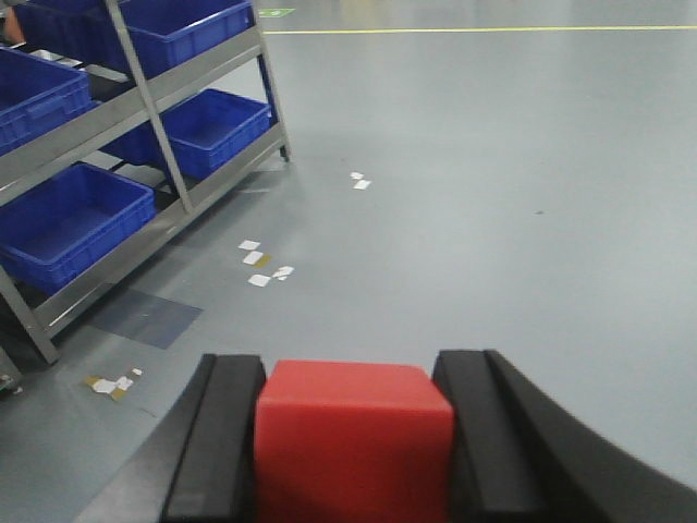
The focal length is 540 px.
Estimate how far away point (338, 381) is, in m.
0.10
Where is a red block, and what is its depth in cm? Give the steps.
Location: (354, 436)
Edge pixels: (255, 441), (451, 441)
Span in pixels = 451 - 255 = 196 px
Physical span ≈ 3.1 cm
Depth = focal length * physical span / span in pixels = 540 * 3.1 / 196 = 8.5 cm
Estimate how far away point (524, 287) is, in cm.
157.1
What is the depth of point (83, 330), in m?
1.62
